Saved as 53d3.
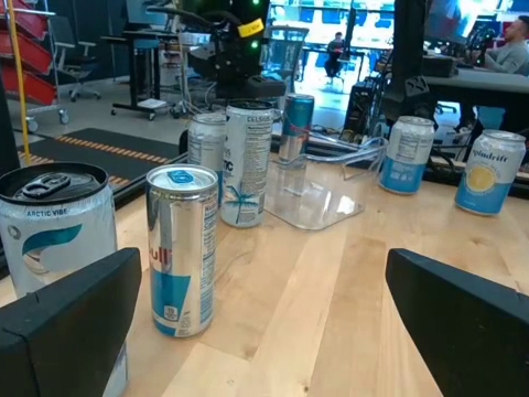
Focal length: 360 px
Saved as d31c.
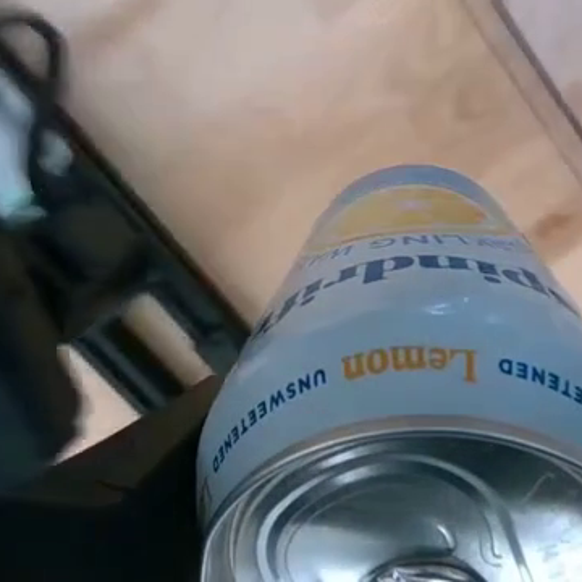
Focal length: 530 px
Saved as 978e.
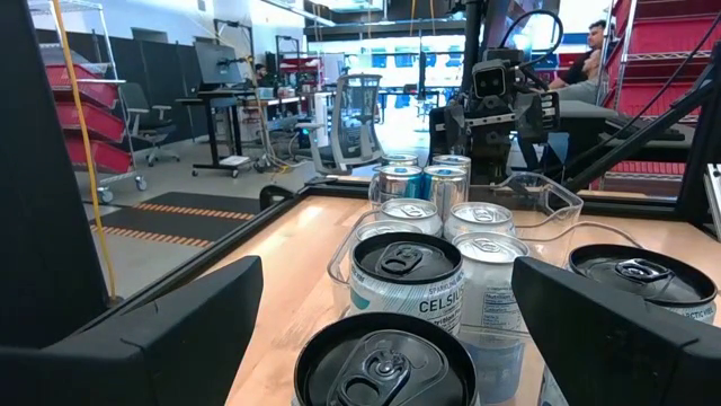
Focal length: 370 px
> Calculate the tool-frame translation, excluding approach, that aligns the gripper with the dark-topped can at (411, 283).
right 0.011 m, then down 0.032 m
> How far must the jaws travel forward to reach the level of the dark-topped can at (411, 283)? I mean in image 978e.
approximately 0.046 m
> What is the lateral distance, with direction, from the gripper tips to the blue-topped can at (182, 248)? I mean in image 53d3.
left 0.051 m
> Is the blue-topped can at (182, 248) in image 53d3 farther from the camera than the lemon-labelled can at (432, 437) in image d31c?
yes
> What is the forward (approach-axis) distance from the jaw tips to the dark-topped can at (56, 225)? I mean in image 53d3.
approximately 0.060 m
